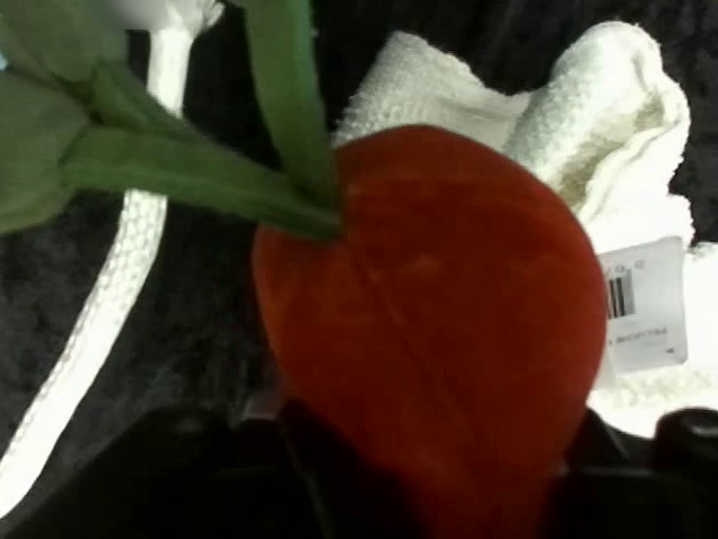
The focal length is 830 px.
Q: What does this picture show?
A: A red, rounded object with green stem-like parts is seen close up, with white fabric and a white cord on a dark surface behind it.
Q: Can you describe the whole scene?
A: A large red object with green parts at its upper left fills the middle of the view, with dark gripper parts along the bottom edge. Behind it on a dark surface are a white cord on the left and a white textured fabric item on the right, which has a printed label with a barcode.
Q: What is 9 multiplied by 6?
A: 54
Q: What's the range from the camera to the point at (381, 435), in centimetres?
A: 11.7
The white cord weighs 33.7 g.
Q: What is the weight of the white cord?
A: 33.7 g
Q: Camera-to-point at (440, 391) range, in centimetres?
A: 11.8
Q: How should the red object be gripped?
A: Close the gripper gently around its red body rather than pulling on the thin green parts.
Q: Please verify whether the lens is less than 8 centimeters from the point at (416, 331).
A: no
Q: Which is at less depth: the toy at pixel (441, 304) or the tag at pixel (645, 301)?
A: toy
